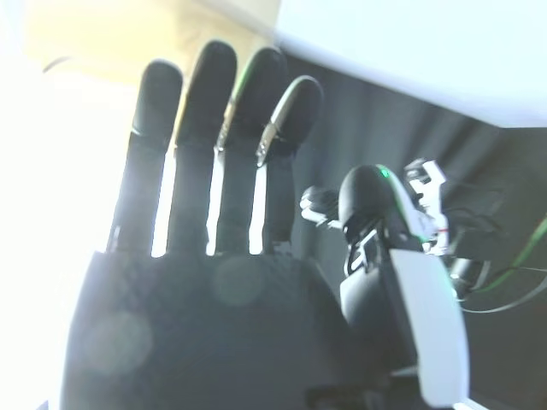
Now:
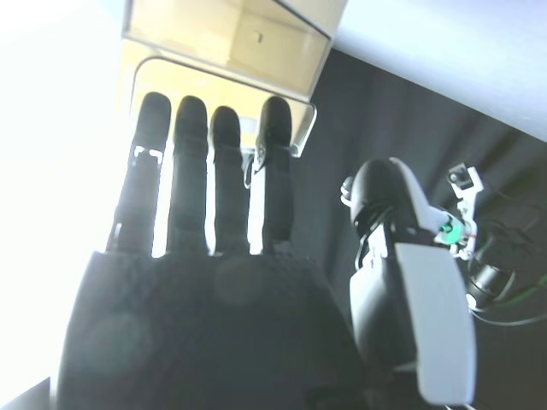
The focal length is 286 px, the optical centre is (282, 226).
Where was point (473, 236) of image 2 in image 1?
[444, 230]
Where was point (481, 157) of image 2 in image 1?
[441, 150]
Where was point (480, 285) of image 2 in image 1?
[456, 276]
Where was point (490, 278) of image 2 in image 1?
[464, 268]
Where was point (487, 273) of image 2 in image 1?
[461, 264]
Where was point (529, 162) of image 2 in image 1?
[488, 150]
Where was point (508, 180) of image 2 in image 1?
[471, 169]
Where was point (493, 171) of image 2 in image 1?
[454, 162]
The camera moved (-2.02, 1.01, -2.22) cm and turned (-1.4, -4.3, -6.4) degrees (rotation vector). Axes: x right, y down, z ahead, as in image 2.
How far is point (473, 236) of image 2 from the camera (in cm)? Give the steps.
Same point in image 1: (444, 230)
Lens distortion: small
Without the rotation = (444, 230) rotated by (1.4, 4.3, 6.4) degrees = (472, 243)
Parallax in y = 243 - 236 = 7 px, too small to triangulate
Depth ≈ 45.9 cm
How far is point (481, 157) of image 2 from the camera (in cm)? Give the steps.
Same point in image 1: (441, 150)
Lens distortion: small
Without the rotation = (441, 150) rotated by (1.4, 4.3, 6.4) degrees = (480, 159)
Parallax in y = 159 - 157 = 2 px, too small to triangulate
Depth ≈ 76.6 cm
